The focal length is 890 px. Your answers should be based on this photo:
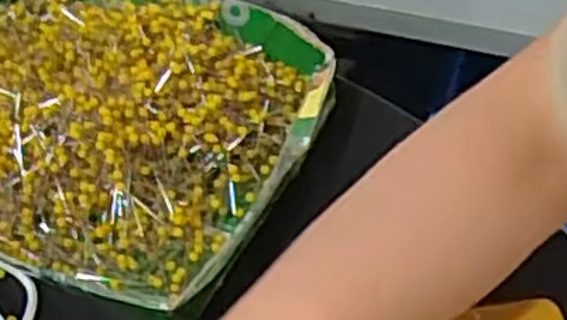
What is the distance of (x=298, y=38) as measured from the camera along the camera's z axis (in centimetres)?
54.5

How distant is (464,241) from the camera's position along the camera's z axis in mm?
340

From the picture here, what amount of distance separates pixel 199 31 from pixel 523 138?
269mm

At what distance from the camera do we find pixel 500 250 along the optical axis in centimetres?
35.2

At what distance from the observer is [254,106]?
0.528 metres

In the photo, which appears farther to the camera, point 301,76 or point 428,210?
point 301,76

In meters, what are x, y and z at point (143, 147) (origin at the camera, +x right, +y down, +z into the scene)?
(-0.080, -0.007, 0.501)

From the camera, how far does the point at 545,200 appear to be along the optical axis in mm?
351

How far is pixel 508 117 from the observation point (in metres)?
0.336

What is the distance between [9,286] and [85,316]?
0.053 meters

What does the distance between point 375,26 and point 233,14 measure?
109 millimetres

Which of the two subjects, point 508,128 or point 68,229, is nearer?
point 508,128

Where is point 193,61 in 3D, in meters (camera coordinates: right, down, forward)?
(-0.054, -0.060, 0.536)

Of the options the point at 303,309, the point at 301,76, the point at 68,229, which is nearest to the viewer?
the point at 303,309

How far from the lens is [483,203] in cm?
33.9

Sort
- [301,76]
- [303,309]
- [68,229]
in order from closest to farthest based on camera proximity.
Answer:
[303,309], [68,229], [301,76]

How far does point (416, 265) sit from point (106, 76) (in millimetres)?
259

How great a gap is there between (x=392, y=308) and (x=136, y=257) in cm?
19.9

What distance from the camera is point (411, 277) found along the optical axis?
1.085ft

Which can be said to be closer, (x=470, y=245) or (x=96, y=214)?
(x=470, y=245)

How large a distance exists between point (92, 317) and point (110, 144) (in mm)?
98

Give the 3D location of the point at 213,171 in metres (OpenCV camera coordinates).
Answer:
(-0.040, 0.007, 0.509)

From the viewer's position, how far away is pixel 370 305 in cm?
32.8
